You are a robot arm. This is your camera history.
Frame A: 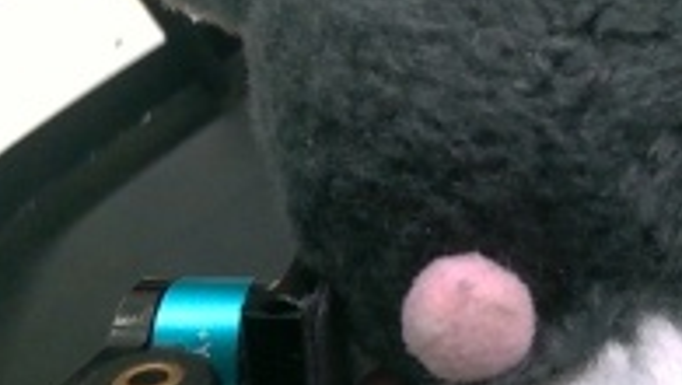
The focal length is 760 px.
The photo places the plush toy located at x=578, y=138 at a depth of 6.3 centimetres.
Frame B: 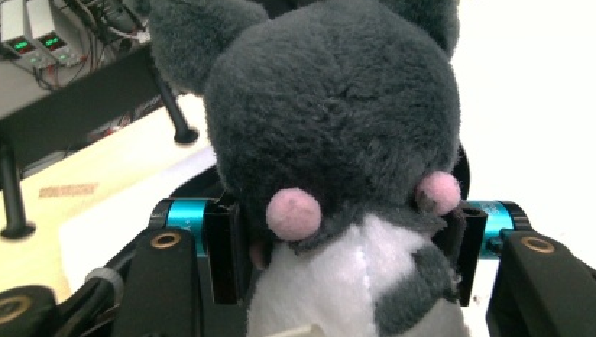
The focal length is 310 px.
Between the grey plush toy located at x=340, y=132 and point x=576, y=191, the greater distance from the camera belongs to point x=576, y=191.
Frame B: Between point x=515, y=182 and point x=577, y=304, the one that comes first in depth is point x=577, y=304.
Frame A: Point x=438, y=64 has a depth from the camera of 6.5 centimetres.
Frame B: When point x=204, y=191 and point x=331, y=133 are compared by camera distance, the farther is point x=204, y=191.
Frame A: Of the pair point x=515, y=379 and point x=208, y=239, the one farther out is point x=208, y=239.
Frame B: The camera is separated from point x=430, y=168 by 7.1 centimetres.
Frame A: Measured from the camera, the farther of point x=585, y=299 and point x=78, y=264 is point x=78, y=264.
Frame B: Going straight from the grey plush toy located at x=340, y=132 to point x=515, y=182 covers 28.9 centimetres.
